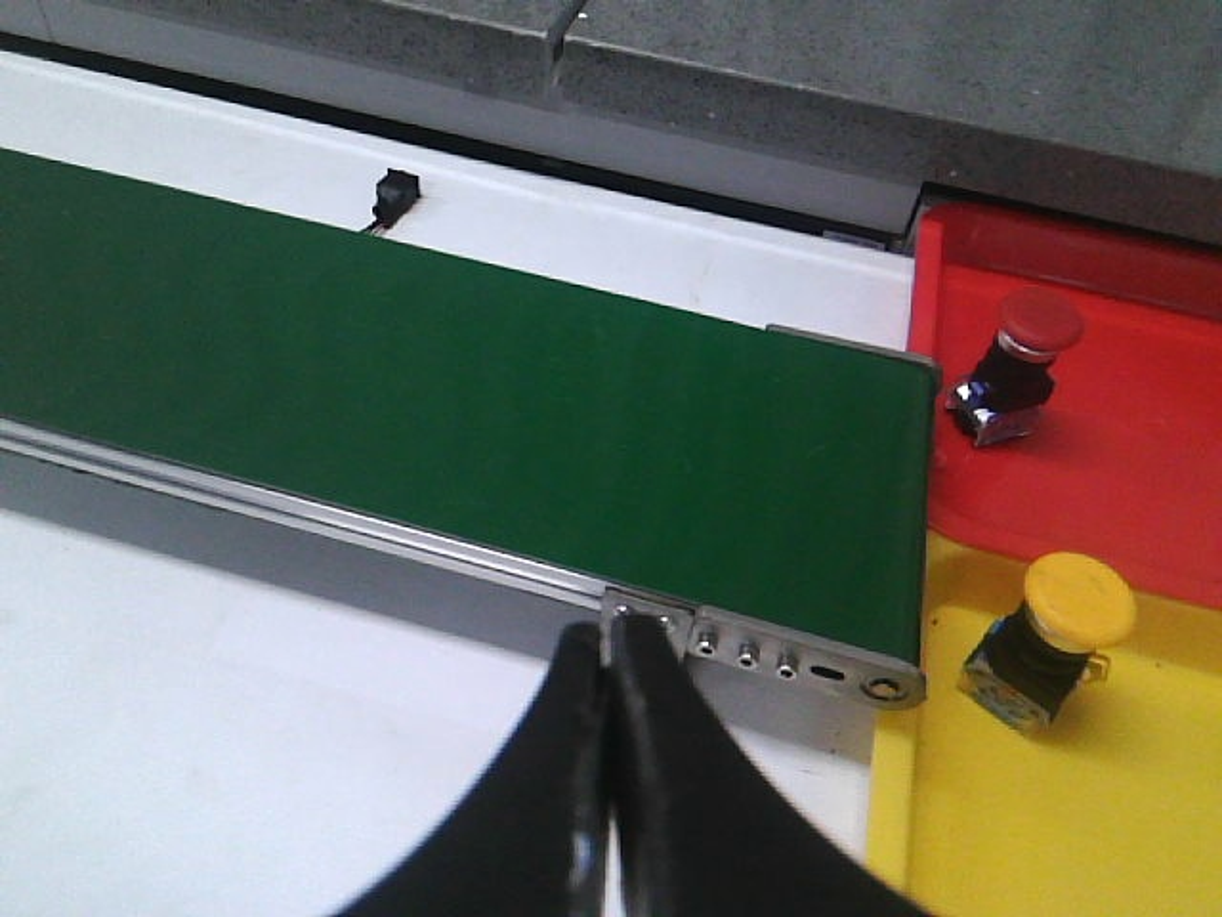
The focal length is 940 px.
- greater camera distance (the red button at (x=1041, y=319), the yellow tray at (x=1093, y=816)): The red button.
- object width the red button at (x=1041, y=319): 3 centimetres.
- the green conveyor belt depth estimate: 38 centimetres.
